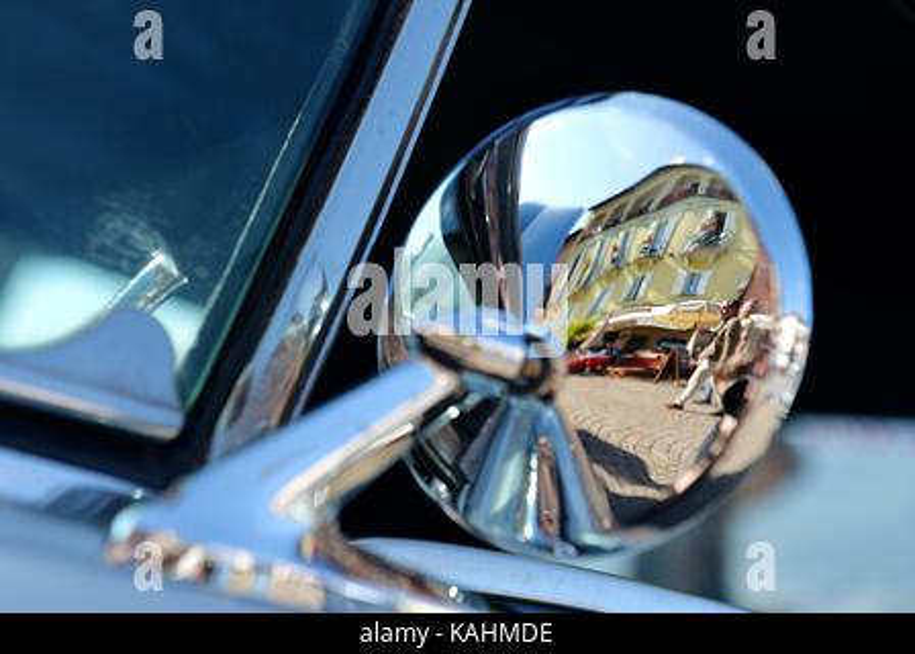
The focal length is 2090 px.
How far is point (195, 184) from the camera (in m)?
0.62
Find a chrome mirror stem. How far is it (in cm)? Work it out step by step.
Position in the image: (301, 507)
Edges: (117, 561), (460, 393)
Size in the image = sqrt((460 - 117)^2 + (561 - 393)^2) = 382 px
Real size ≈ 8.7 cm
Depth = focal length * real size / size in the image = 2090 * 8.7 / 382 = 47.6 cm
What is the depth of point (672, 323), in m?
0.56
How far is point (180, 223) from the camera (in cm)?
61.0
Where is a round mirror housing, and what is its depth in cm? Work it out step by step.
Position in the image: (603, 323)
Edges: (530, 552), (672, 103)
Size in the image = sqrt((672 - 530)^2 + (552 - 103)^2) = 471 px
Real size ≈ 12.5 cm
Depth = focal length * real size / size in the image = 2090 * 12.5 / 471 = 55.5 cm
